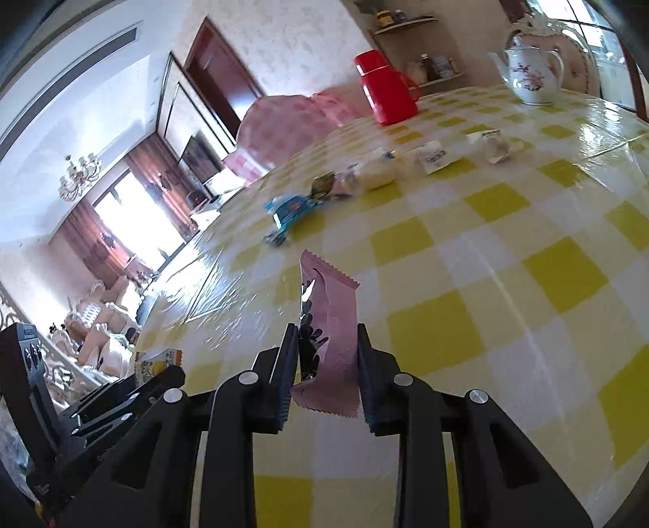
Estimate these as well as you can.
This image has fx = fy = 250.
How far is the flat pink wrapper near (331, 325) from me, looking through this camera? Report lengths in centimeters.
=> That's 11 cm.
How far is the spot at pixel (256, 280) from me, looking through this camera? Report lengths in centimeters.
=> That's 32 cm.
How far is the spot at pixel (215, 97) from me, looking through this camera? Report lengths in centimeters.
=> That's 198 cm.
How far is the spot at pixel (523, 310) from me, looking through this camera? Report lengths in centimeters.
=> That's 12 cm.
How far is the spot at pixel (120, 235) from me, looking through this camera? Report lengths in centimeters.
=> That's 370 cm.
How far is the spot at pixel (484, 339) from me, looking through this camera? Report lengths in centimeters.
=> That's 12 cm.
